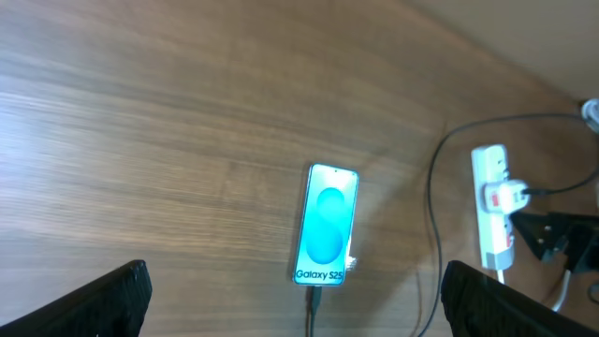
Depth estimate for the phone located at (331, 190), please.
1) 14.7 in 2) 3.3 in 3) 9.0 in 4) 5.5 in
1) 14.7 in
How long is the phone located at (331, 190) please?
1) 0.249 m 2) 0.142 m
2) 0.142 m
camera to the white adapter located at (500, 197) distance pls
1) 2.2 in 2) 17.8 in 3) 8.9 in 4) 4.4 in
2) 17.8 in
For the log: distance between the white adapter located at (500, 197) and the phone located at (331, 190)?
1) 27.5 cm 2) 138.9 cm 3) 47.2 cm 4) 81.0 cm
1) 27.5 cm
